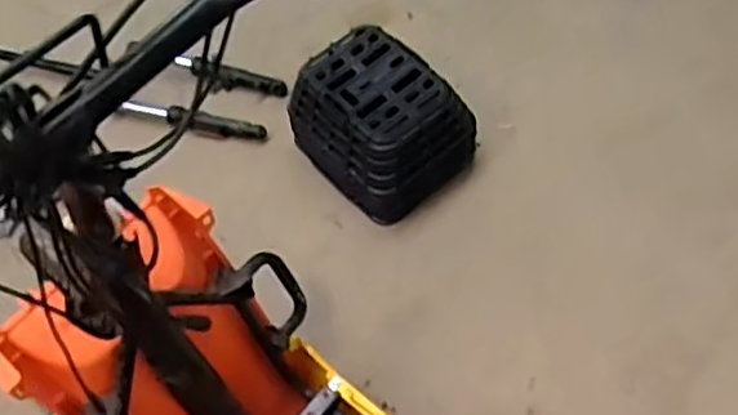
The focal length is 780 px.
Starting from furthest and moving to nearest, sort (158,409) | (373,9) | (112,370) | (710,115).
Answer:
(710,115) > (373,9) > (158,409) > (112,370)

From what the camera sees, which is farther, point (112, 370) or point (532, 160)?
point (532, 160)

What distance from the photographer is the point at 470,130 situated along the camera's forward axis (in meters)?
1.523

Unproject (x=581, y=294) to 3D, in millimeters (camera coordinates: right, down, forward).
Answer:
(392, 161, 1448)

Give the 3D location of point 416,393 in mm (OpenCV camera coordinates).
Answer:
(81, 321, 1349)

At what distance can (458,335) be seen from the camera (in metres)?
1.402

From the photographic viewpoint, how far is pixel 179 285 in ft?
3.002

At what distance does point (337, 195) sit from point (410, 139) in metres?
0.229

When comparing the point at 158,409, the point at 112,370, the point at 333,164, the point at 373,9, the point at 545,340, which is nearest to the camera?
the point at 112,370

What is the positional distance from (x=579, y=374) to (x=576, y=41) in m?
1.051

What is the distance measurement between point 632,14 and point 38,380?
175.3cm

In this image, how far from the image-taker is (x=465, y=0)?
6.211 ft

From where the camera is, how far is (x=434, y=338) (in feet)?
4.583

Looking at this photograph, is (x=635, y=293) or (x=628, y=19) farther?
(x=628, y=19)

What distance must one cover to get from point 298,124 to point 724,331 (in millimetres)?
881

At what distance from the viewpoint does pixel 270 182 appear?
159.7 centimetres

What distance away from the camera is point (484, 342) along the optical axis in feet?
4.533

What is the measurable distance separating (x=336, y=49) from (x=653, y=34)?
100.3 centimetres

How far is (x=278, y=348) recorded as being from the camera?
1063 mm

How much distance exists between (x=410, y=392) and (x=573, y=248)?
0.425 m

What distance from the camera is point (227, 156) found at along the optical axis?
161.5cm

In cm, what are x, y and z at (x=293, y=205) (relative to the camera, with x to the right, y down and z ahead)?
(-15.2, -0.4, 157.7)
